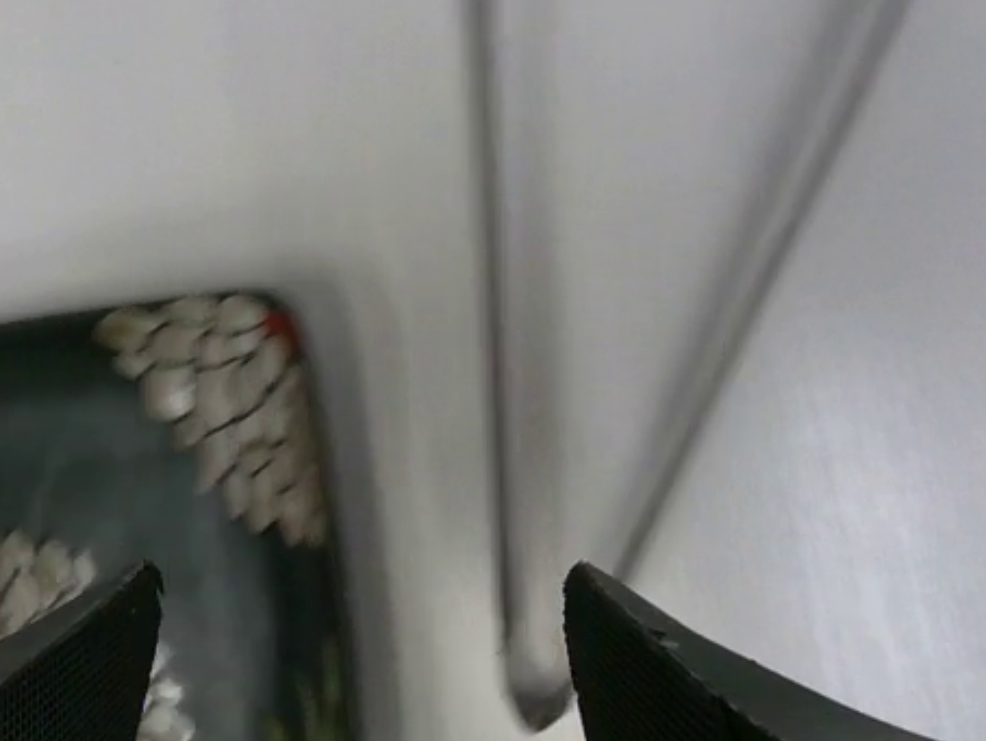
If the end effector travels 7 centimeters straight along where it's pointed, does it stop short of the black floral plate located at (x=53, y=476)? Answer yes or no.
yes

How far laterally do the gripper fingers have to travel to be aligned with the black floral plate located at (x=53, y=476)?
left by 10.7 centimeters

